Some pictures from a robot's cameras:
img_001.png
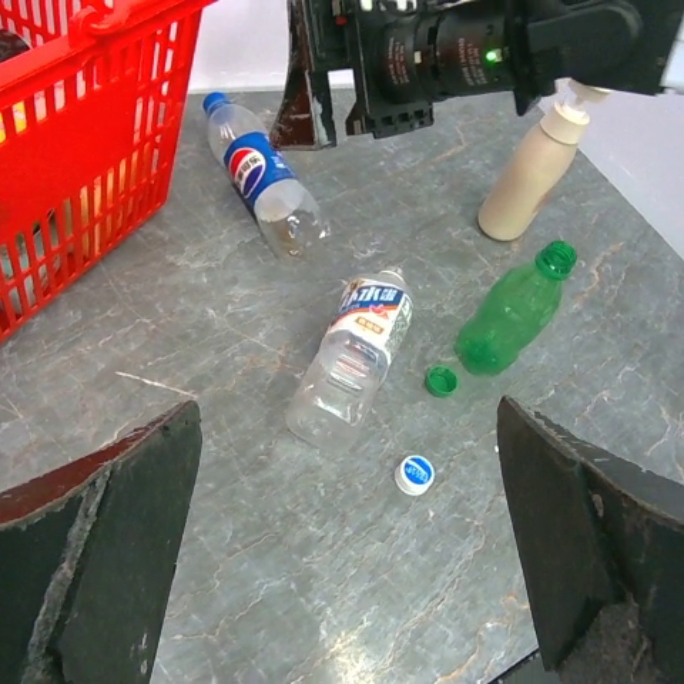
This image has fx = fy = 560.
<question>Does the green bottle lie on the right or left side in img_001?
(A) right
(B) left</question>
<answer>(A) right</answer>
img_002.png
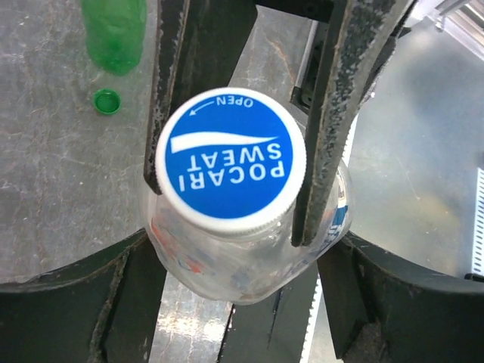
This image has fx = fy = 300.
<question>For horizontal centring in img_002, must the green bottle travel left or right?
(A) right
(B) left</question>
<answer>(A) right</answer>
